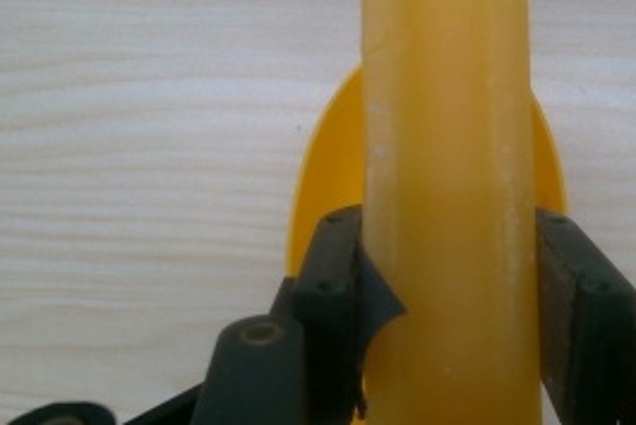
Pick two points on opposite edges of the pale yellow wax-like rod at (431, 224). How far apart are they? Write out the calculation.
True size ≈ 2.9 cm
Endpoints: (363, 225), (536, 223)
Size in the image = sqrt((536 - 363)^2 + (225 - 223)^2) = 173 px
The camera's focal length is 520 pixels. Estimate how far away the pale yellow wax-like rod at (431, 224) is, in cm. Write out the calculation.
Distance = focal length * true size / size in the image = 520 * 2.9 / 173 = 8.7 cm
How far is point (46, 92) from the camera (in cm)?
21.5
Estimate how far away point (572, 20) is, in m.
0.189
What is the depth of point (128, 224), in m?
0.212
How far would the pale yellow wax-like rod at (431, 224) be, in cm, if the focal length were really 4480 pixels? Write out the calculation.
Distance = focal length * true size / size in the image = 4480 * 2.9 / 173 = 75.1 cm
